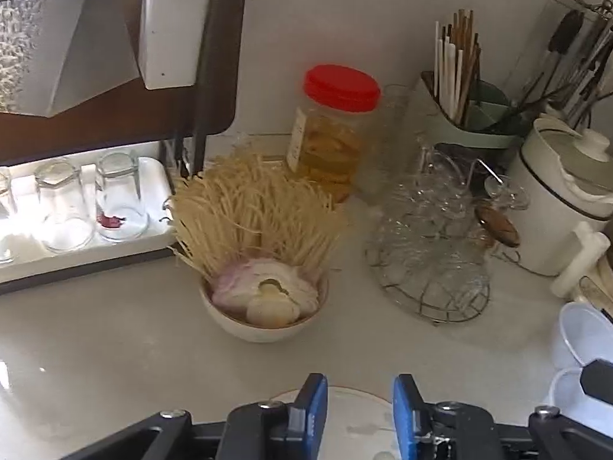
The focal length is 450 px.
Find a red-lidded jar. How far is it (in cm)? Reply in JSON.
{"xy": [332, 116], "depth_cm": 48.7}
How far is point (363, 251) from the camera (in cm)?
54.9
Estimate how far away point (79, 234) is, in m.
0.404
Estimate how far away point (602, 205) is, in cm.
53.5
